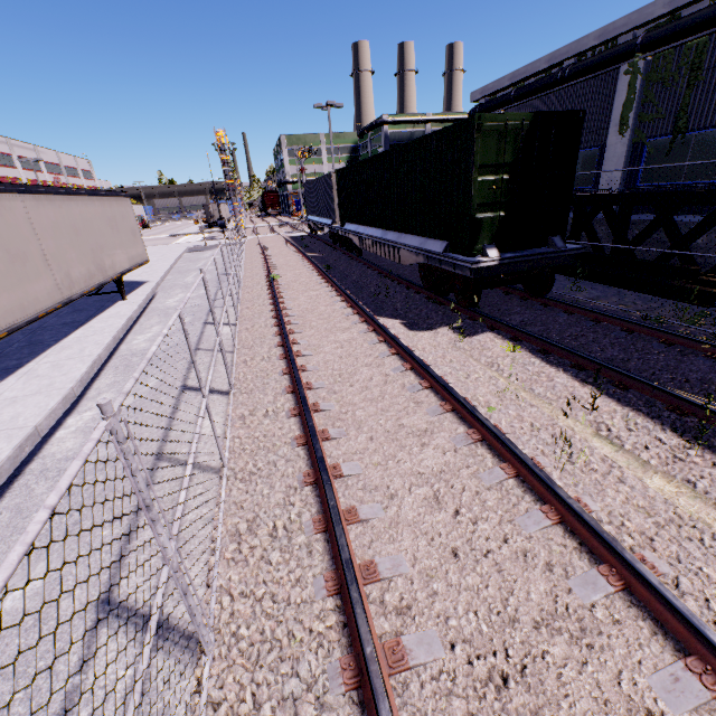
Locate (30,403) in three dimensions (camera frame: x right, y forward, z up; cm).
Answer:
(-579, 634, -80)

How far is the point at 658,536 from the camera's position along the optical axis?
3.14 metres

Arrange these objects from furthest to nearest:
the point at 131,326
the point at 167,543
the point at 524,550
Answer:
1. the point at 131,326
2. the point at 524,550
3. the point at 167,543

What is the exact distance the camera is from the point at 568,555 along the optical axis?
3.01m

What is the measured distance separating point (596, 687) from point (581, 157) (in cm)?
1902

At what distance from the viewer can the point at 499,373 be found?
245 inches

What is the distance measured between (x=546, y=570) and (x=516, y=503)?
0.68 meters

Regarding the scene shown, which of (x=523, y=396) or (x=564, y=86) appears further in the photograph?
(x=564, y=86)

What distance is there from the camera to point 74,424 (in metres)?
6.46

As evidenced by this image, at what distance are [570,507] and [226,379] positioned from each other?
19.3 ft

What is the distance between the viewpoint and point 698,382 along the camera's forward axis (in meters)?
5.29

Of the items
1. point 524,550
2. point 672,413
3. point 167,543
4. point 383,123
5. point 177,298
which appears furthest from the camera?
point 383,123

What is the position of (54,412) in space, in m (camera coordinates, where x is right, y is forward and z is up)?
(-5.23, 6.16, -0.93)

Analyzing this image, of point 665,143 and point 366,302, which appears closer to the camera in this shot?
point 366,302

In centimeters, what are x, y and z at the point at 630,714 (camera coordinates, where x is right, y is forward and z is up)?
(160, 211, -210)

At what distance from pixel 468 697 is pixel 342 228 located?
17.5 meters

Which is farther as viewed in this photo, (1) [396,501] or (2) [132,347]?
(2) [132,347]

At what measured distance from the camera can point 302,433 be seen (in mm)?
4746

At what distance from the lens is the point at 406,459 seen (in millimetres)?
4250

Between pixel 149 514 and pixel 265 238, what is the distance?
31.6 m

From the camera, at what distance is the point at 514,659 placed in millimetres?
2391

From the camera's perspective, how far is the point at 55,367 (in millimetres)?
7785

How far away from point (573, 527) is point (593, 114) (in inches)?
703
